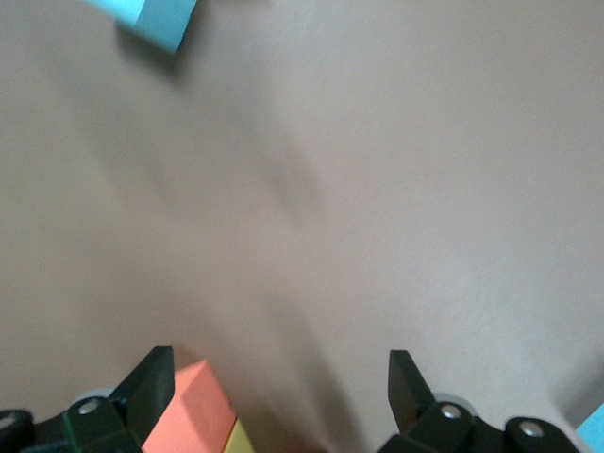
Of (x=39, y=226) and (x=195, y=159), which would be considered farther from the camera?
(x=39, y=226)

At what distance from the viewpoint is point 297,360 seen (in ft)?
1.064

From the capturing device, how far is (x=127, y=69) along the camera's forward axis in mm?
300

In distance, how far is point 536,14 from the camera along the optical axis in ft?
0.874

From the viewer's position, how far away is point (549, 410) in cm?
31.0

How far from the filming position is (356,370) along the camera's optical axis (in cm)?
32.1

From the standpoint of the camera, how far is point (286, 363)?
0.326m

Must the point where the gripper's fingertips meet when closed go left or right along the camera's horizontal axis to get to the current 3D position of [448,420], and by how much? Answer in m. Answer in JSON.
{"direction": "right", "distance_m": 0.050}

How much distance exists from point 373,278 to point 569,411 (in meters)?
0.202

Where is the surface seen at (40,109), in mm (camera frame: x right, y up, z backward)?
(-228, 105, -312)

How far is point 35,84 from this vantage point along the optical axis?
309 mm

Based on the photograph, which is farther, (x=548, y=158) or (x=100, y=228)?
(x=100, y=228)

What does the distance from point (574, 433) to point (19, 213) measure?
525 millimetres

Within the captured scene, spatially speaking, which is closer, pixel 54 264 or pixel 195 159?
pixel 195 159

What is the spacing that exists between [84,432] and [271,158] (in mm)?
237

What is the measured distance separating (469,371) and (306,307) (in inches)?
5.92

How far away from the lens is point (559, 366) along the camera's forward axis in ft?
0.997

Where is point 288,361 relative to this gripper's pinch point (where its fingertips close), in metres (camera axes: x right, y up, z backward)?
(-0.004, -0.055, -0.161)

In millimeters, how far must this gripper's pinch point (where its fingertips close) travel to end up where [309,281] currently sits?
150

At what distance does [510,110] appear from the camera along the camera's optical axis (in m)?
0.278

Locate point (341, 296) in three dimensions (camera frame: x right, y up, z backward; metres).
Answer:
(0.031, -0.057, -0.312)

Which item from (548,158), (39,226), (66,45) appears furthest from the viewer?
(39,226)

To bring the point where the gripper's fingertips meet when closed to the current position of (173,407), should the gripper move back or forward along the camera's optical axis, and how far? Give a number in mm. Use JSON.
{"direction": "forward", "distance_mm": 113}

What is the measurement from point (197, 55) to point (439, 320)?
29.5cm

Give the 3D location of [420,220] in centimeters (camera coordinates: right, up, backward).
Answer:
(9.4, 0.8, -29.6)

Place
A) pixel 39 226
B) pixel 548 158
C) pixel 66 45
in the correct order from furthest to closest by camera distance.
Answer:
1. pixel 39 226
2. pixel 66 45
3. pixel 548 158

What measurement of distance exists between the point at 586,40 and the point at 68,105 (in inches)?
16.18
